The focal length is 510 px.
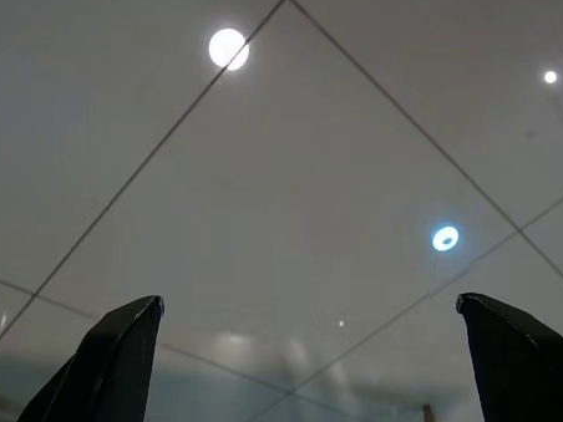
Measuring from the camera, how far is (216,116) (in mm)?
677

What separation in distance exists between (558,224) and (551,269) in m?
0.102

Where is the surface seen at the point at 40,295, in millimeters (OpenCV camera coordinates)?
(-389, 137, 800)

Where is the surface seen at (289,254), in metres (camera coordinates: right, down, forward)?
(0.013, 0.071, 0.821)

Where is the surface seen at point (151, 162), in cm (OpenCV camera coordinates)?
(-18.0, -6.7, 70.0)

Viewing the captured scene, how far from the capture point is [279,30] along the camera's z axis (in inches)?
24.64

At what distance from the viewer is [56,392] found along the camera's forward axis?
0.073 meters

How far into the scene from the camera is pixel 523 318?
95 millimetres

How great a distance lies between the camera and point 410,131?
2.446 ft

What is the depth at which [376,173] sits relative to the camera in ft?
2.535

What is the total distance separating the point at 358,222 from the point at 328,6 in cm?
33.1

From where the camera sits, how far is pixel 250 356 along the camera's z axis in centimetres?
94.6

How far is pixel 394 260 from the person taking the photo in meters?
0.857

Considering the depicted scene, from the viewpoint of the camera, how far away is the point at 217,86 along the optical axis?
65.4 cm

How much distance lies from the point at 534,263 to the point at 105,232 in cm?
72.7

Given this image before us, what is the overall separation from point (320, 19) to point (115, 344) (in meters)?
0.604

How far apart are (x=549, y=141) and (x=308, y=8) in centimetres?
43.8

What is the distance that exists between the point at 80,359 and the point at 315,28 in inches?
23.92
